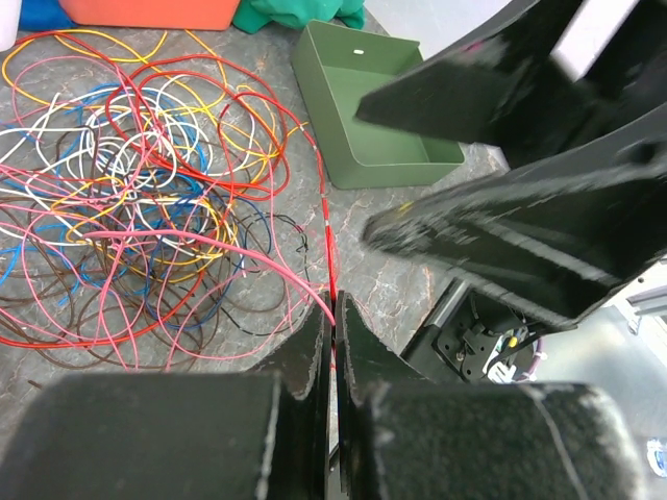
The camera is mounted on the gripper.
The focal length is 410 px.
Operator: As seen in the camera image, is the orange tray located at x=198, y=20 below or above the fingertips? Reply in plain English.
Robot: The orange tray located at x=198, y=20 appears above the fingertips in the camera image.
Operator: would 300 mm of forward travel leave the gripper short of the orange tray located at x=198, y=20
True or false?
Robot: True.
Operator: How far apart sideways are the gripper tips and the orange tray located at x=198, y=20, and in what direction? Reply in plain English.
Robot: The left/right displacement of the orange tray located at x=198, y=20 relative to the tool tip is 0.158 m left.
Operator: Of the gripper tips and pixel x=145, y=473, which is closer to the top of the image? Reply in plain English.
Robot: The gripper tips are closer to the top edge than pixel x=145, y=473.
